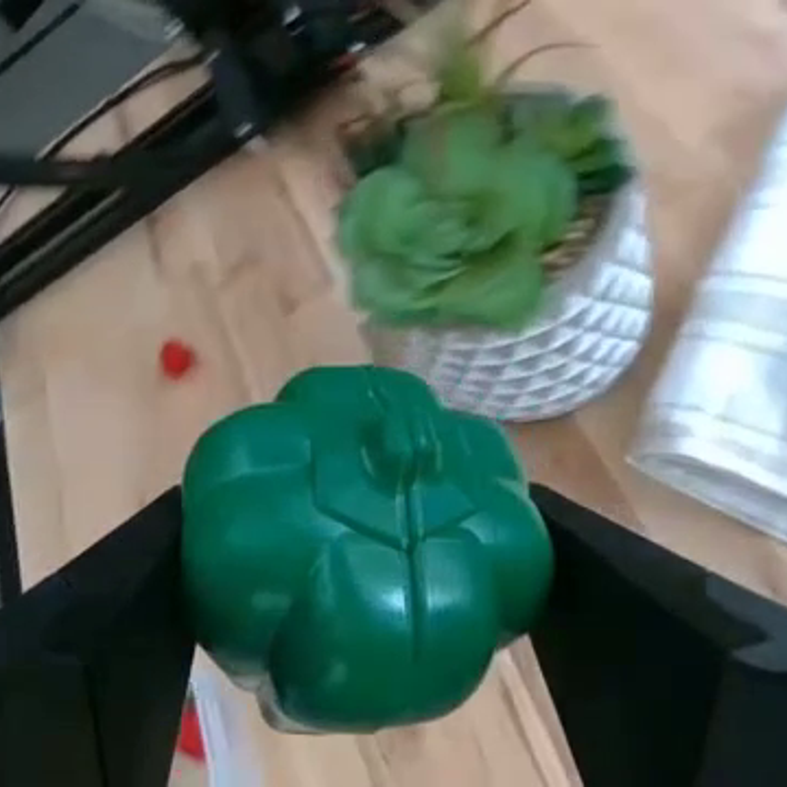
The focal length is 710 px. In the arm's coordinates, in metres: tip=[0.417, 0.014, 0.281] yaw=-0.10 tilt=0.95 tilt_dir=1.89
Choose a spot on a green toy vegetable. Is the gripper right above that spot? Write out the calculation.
Green toy vegetable: pixel (370, 554)
Where the gripper would land: (369, 514)
Offset right in the image ≈ 0.012 m
Offset up in the image ≈ -0.014 m
Image right, in the arm's axes = (cos(yaw), sin(yaw)) = (cos(-0.10), sin(-0.10)) = (0.995, -0.100)
Image up, in the arm's axes = (-sin(yaw), cos(yaw)) = (0.100, 0.995)
Move = offset right · image right + offset up · image up = 0.012 · (0.995, -0.100) + (-0.014) · (0.100, 0.995) = (0.011, -0.015) m
Target = tip + move = (0.417, 0.014) + (0.011, -0.015) = (0.428, -0.001) m
Length of the move = √(0.011² + (-0.015)²) = 0.019 m
Lined up (within 0.02 m)? 0.019 < 0.02, so yes
